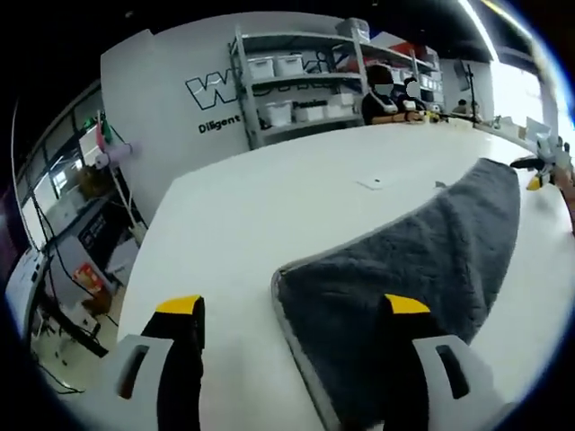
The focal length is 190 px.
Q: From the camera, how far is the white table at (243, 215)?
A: 33 centimeters.
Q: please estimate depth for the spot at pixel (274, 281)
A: I'd estimate 17 centimeters.
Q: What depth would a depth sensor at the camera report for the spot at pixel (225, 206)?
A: Somewhere near 37 centimeters.
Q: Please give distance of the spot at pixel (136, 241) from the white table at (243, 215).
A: The distance is about 203 centimeters.
